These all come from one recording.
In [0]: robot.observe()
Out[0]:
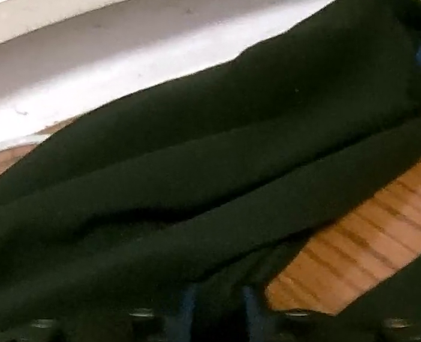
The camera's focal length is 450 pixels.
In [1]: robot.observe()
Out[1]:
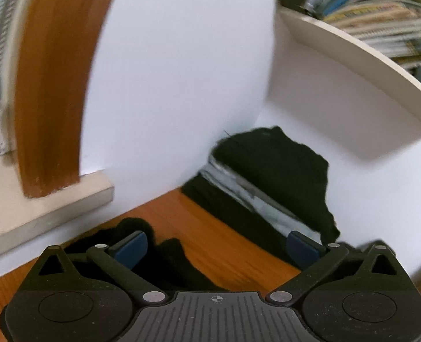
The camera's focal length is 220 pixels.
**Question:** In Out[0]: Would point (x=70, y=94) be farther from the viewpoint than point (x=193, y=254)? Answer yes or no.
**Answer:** Yes.

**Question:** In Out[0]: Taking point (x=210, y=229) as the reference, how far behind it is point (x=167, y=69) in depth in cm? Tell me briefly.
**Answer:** Depth difference is 18.2 cm.

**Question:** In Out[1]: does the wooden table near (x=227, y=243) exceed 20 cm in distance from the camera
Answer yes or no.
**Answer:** Yes.

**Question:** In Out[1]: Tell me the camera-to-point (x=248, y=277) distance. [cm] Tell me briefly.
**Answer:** That's 33.9 cm.

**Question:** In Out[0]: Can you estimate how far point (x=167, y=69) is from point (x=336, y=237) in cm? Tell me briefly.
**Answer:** Roughly 23.0 cm in a straight line.

